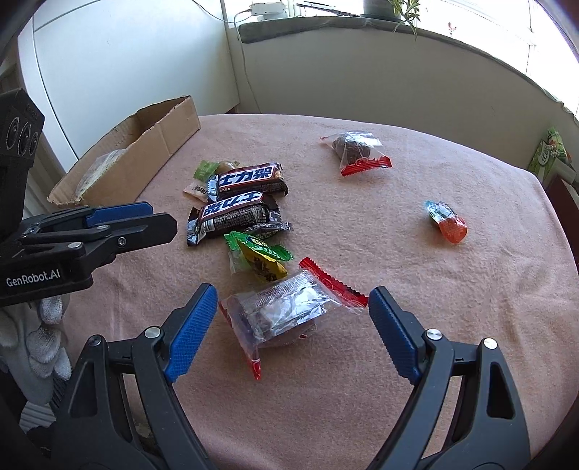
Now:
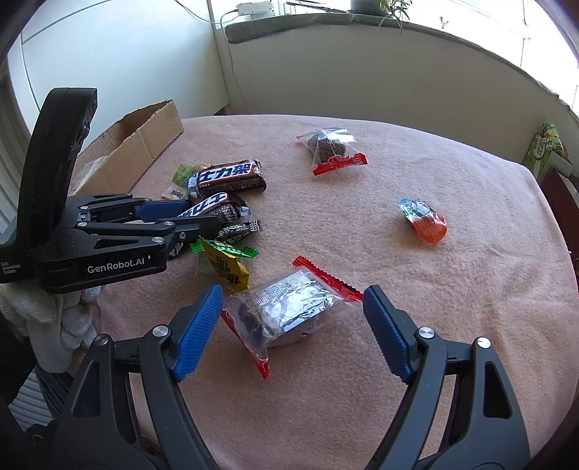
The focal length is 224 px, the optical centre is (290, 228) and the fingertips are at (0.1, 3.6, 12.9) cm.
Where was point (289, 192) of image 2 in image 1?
[318, 191]
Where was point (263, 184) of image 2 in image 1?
[284, 188]
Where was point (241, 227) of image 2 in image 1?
[272, 225]
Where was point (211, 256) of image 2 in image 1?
[246, 255]
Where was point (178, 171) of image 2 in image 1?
[200, 167]
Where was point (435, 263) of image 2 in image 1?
[457, 261]
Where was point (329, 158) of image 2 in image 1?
[357, 160]
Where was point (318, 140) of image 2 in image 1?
[346, 142]
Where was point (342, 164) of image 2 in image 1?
[368, 166]
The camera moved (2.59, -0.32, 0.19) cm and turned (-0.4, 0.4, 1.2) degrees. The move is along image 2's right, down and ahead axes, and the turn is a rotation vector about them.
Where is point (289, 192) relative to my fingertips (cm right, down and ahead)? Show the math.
In image 1: (318, 191)
Lens distortion: small
With the camera's turn undone = (318, 191) rotated by (0.4, -0.4, -1.2) degrees = (316, 189)
Disparity in x = 316 - 289 = 27 px
Pixels from centre = 316 - 290 = 26 px
Depth = (focal length * move right - pixels from centre * move ahead) / disparity = (224 * 2.59 - 26 * 0.19) / 27 = (580.16 - 4.94) / 27 = 575.22 / 27 = 21.3 cm
Right of the camera = (x - centre x) * depth / focal length = (289 - 290) * 21.3 / 224 = -0.1 cm
Down from the camera = (y - centre y) * depth / focal length = (192 - 228) * 21.3 / 224 = -3.4 cm
From the fingertips = (right, down, depth) - fingertips = (-0.1, -3.4, 21.3) - (0.1, 3.6, 12.9) = (-0.2, -7.0, 8.4) cm
Between the fingers? no
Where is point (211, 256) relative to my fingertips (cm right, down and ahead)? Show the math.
In image 1: (246, 255)
Lens distortion: too large to triangulate
Depth ≈ 14.7 cm
Right of the camera ≈ -5.5 cm
Down from the camera ≈ 2.0 cm
From the fingertips = (right, down, depth) - fingertips = (-5.5, 2.0, 14.7) - (0.1, 3.6, 12.9) = (-5.6, -1.6, 1.8) cm
Between the fingers? no
